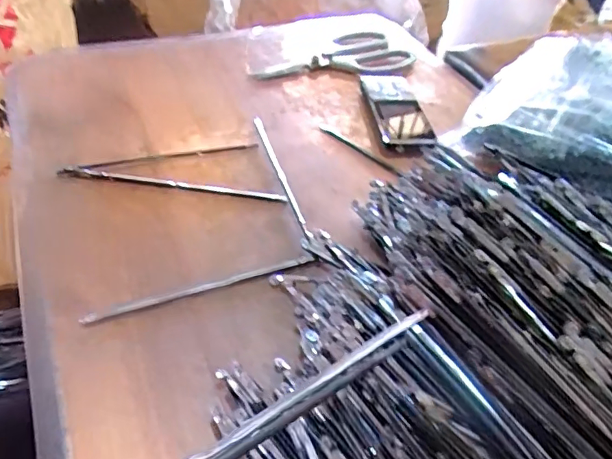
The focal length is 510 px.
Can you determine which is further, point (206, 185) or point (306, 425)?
point (206, 185)

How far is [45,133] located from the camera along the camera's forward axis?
43.5 centimetres

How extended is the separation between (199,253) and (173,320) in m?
0.06

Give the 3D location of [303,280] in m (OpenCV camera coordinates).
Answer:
(-0.002, 0.035, 0.346)

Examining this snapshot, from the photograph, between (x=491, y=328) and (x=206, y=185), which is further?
(x=206, y=185)

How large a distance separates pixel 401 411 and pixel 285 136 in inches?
11.55

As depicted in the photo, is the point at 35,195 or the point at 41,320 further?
the point at 35,195

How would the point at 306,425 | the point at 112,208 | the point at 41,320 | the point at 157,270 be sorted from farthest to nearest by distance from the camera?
the point at 112,208
the point at 157,270
the point at 41,320
the point at 306,425

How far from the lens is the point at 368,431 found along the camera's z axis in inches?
10.10

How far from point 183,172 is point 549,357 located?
0.31m

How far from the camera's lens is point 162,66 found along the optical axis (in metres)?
0.54

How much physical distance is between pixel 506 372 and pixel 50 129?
403mm

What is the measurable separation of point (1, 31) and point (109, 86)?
1.008ft

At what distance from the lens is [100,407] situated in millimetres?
282

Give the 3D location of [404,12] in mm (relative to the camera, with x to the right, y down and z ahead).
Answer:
(163, -359, 837)

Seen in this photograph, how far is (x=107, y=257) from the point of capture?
1.183 ft

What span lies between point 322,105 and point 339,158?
84 mm

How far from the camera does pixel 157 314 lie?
1.076 feet

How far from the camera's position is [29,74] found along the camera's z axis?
1.651 feet

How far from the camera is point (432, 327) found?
9.96 inches

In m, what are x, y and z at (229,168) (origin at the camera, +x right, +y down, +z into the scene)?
(-0.067, -0.053, 0.440)

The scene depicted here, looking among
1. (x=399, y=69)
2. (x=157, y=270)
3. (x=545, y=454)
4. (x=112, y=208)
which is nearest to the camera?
(x=545, y=454)

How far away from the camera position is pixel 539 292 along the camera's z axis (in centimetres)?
25.7
